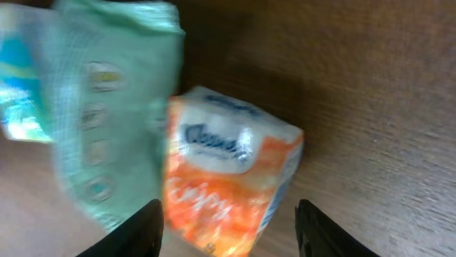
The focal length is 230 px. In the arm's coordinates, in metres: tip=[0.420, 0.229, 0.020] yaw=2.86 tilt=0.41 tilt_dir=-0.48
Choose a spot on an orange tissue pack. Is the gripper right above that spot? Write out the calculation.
Orange tissue pack: pixel (229, 168)
Where the gripper would land: (226, 210)
Gap right in the image ≈ 0.000 m
Gap up in the image ≈ 0.020 m
Image right, in the arm's axes = (cos(yaw), sin(yaw)) = (cos(2.86), sin(2.86)) = (-0.961, 0.278)
Image up, in the arm's axes = (-sin(yaw), cos(yaw)) = (-0.278, -0.961)
Move = gap right × image right + gap up × image up = 0.000 × (-0.961, 0.278) + 0.020 × (-0.278, -0.961) = (-0.006, -0.019) m
Goal = tip + move = (0.420, 0.229) + (-0.006, -0.019) = (0.414, 0.210) m
Length of the move = √((-0.006)² + (-0.019)²) = 0.01992 m
Lined up (within 0.02 m)? 0.01992 < 0.02, so yes
